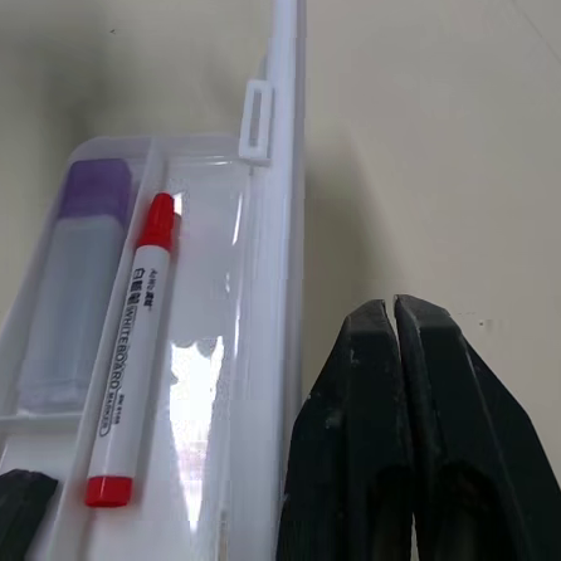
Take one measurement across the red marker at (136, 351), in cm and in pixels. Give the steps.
True span ≈ 1.4 cm
Opposite edges: (115, 347), (153, 354)
Span in the image = √((153 - 115)² + (354 - 347)²) = 39 px
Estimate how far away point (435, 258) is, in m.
0.213
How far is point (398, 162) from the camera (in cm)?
24.2
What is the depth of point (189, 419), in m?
0.161
